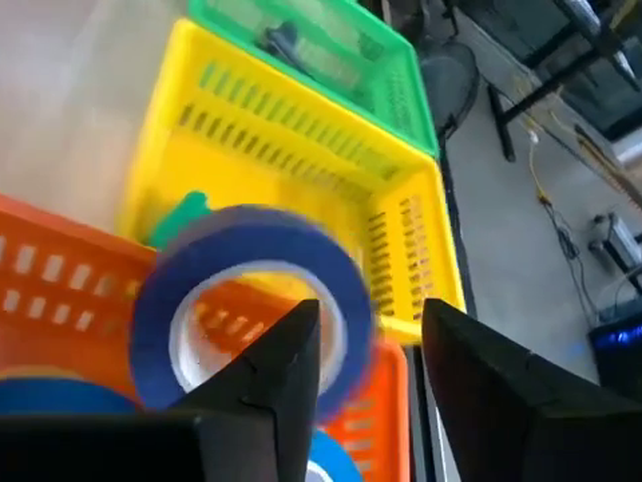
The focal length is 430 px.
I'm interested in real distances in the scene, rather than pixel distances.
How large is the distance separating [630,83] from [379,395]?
108.03 inches

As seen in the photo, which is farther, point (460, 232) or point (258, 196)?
point (460, 232)

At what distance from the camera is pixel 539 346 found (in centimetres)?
198.4

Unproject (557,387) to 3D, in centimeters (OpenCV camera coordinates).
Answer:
(3.5, 2.2, 6.2)

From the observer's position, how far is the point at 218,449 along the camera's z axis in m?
0.038

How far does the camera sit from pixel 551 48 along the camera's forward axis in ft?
12.010

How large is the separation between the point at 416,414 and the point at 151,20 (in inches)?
10.18

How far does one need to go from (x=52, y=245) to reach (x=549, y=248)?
2.808m

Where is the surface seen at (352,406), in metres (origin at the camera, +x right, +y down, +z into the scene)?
(0.012, 0.062, 0.163)

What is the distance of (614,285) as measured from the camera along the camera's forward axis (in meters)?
2.830

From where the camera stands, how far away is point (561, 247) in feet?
8.688

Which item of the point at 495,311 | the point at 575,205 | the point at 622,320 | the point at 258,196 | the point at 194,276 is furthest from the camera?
the point at 575,205

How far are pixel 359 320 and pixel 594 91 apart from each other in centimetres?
483.1

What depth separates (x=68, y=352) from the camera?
150mm

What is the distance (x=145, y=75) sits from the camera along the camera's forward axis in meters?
0.230

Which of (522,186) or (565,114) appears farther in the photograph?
(565,114)

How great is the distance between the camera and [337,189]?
0.261m

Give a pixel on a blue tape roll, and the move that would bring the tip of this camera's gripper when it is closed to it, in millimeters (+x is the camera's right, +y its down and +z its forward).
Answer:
(250, 301), offset (-37, 1, 33)
